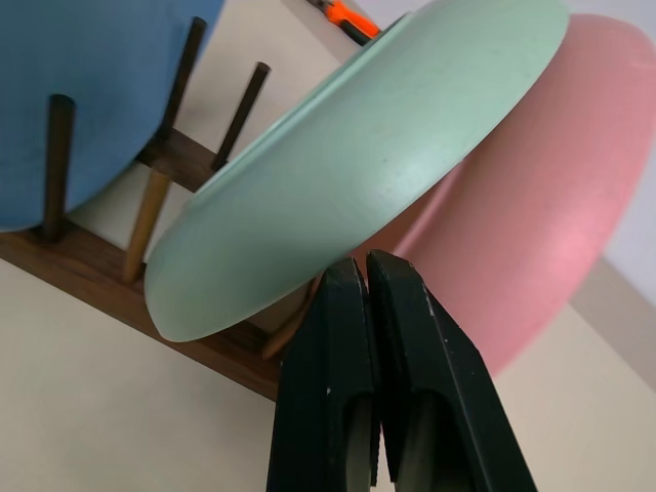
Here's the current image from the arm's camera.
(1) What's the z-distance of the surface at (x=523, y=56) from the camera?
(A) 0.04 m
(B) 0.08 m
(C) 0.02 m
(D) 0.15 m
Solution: B
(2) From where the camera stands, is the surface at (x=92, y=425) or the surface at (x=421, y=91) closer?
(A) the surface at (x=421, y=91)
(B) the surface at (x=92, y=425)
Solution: A
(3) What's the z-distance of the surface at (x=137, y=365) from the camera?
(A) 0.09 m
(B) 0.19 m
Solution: B
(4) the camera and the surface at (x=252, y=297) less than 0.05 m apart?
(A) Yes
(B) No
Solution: B
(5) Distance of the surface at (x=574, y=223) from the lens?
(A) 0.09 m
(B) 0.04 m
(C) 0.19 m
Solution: A
